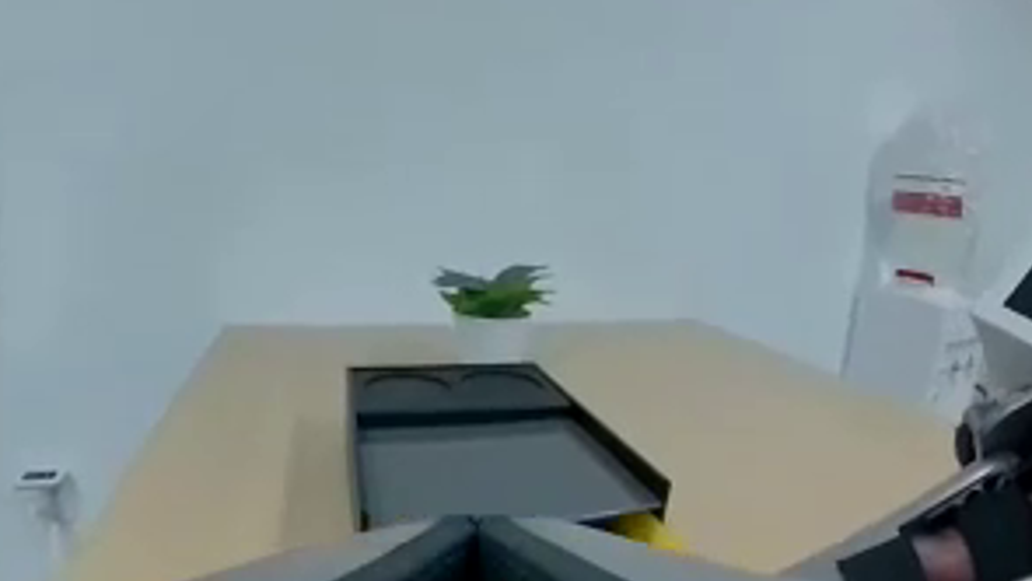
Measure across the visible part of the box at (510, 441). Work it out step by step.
Actual size ≈ 20.6 cm
Edges: (352, 448), (614, 437)
Size in pixels = sqrt((614 - 352)^2 + (448 - 437)^2) = 262 px
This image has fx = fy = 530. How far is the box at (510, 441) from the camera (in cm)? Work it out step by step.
Depth = focal length * actual size / size in pixels = 530 * 20.6 / 262 = 41.7 cm
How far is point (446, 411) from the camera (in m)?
0.43
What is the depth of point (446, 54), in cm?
93.0
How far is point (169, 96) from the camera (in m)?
0.82
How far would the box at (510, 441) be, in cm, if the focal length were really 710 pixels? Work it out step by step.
Depth = focal length * actual size / size in pixels = 710 * 20.6 / 262 = 55.8 cm
